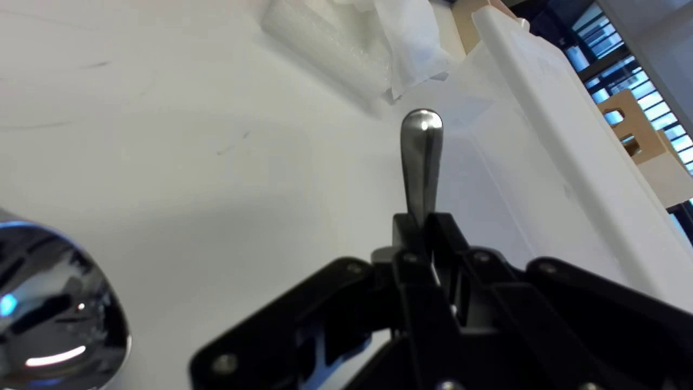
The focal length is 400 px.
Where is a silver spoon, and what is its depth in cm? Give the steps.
Location: (422, 163)
Endpoints: (421, 109), (421, 227)
Size in the image = 227 − 109 = 118 px
Physical size ≈ 5.0 cm
Depth = focal length × physical size ÷ size in the image = 400 × 5.0 ÷ 118 = 16.9 cm
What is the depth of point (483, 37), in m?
0.295
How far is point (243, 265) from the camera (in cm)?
20.6
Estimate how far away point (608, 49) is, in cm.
299.4
